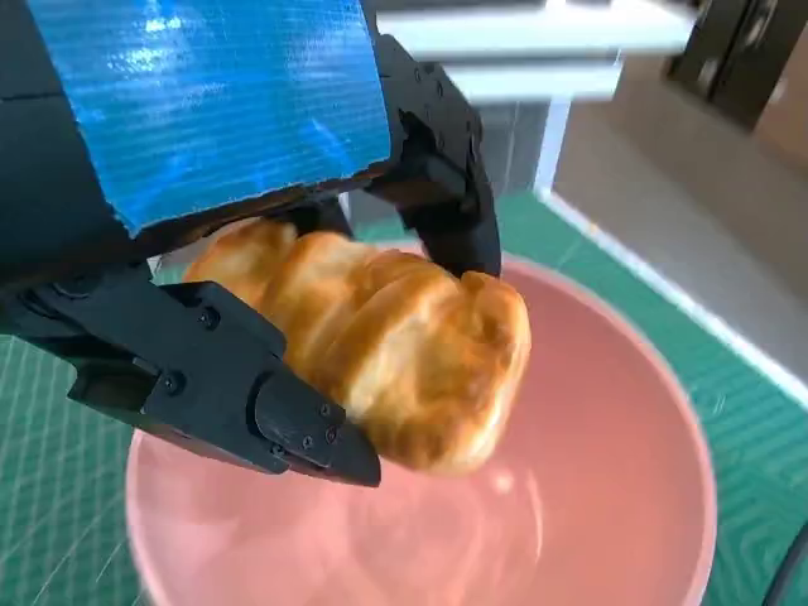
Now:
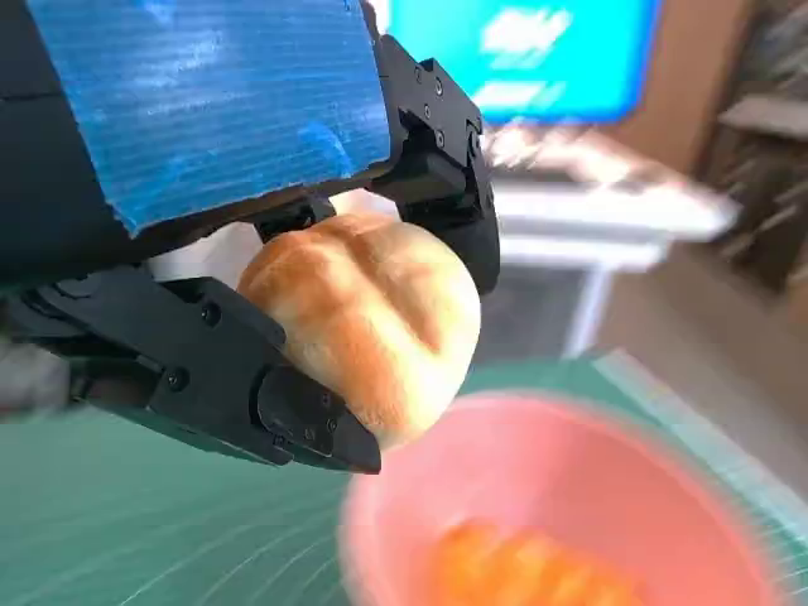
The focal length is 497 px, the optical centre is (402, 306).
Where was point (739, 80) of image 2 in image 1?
out of view
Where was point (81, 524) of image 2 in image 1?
out of view
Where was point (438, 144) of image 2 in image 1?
on the gripper
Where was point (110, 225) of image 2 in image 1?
on the gripper
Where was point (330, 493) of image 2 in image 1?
hidden
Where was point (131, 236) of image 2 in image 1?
on the gripper
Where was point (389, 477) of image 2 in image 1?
hidden
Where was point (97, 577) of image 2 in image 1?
out of view
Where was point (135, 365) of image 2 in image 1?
on the gripper
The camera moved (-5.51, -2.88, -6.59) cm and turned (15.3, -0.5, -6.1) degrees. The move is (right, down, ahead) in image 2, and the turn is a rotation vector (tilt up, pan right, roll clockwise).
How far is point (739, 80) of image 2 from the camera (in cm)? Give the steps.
Same point in image 1: out of view, so can't triangulate
Depth by eye ≈ 271.0 cm
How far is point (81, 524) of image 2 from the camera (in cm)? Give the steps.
Same point in image 1: out of view, so can't triangulate
Depth by eye ≈ 31.9 cm
